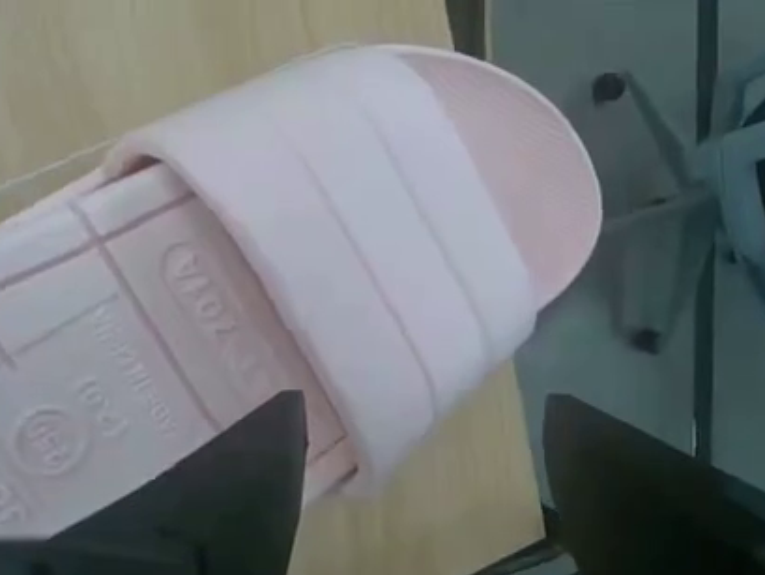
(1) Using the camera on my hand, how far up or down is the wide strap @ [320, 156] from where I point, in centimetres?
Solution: up 4.6
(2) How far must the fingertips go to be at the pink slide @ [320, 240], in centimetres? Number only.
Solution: 5.1
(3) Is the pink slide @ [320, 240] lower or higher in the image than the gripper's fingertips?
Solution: higher
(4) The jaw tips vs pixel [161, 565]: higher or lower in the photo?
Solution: higher
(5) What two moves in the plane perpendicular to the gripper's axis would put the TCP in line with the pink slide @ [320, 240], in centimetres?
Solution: left 2.0, then up 2.8
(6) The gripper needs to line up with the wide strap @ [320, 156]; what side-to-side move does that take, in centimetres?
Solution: left 2.0
